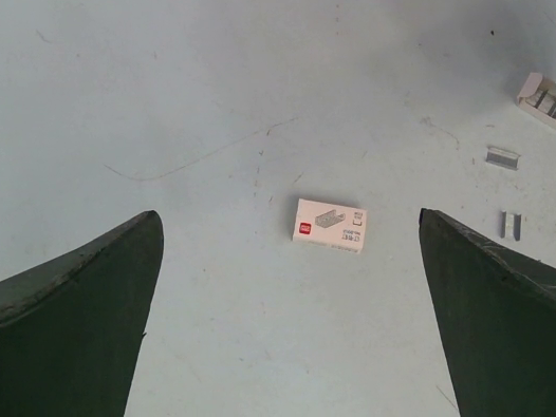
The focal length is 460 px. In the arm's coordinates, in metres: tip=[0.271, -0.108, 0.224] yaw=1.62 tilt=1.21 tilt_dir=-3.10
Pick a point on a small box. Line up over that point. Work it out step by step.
Small box: at (331, 224)
Where the gripper would land: (290, 276)
Gap right in the image: about 0.032 m
Gap up in the image: about 0.037 m
Image right, in the arm's axes = (cos(yaw), sin(yaw)) = (cos(1.62), sin(1.62)) = (-0.049, 0.999)
Image up, in the arm's axes = (-sin(yaw), cos(yaw)) = (-0.999, -0.049)
Move = gap right * image right + gap up * image up = 0.032 * (-0.049, 0.999) + 0.037 * (-0.999, -0.049) = (-0.039, 0.030) m
New position = tip + move = (0.271, -0.108) + (-0.039, 0.030) = (0.232, -0.078) m
Distance to move = sqrt((-0.039)^2 + 0.030^2) = 0.049 m
Lined up before the move (within 0.02 m)? 0.049 >= 0.02, so no
